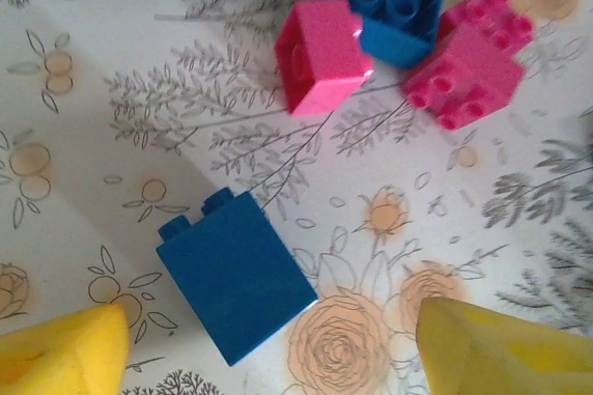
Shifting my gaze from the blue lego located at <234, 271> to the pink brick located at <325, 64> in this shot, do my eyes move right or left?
Right.

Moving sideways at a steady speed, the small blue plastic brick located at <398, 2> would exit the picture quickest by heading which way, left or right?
Right.

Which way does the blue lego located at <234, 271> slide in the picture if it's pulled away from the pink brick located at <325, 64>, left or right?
Left.

